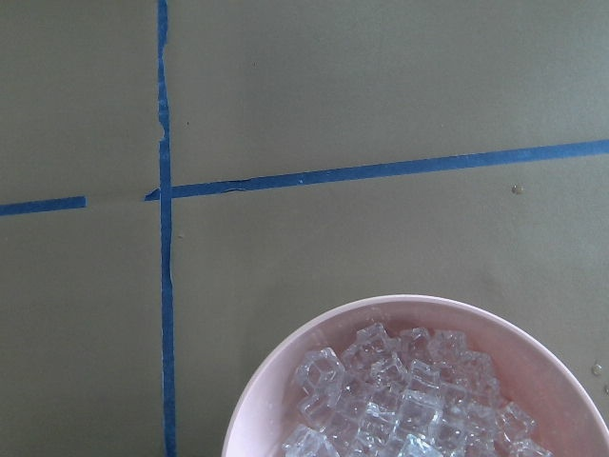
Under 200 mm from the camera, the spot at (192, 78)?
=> no
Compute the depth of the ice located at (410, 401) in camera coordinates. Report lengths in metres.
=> 0.276
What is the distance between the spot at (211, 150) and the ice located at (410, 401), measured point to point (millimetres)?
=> 243
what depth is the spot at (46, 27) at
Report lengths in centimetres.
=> 40.6
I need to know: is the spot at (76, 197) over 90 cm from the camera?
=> no
